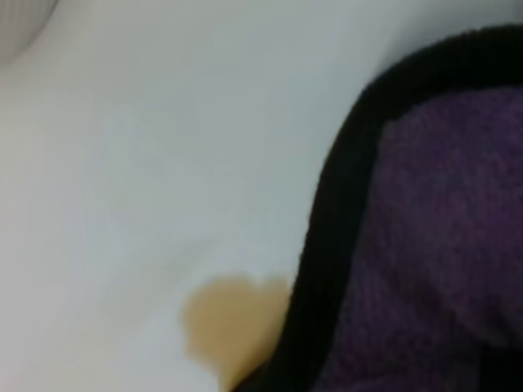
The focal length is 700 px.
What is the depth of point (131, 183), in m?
0.150
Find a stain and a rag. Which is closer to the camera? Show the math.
Stain: at (231, 319), depth: about 14.8 cm
Rag: at (495, 248), depth: about 11.2 cm
Compare the depths: 11.2 < 14.8
Answer: rag
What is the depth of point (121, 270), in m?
0.152
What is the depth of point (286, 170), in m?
0.144
